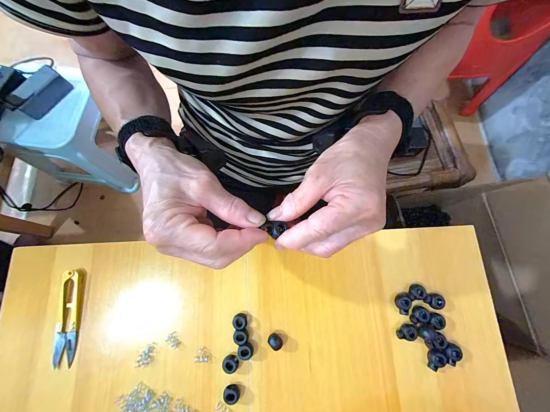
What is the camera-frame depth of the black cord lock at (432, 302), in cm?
27.5
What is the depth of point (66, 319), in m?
0.27
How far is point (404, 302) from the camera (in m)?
0.27
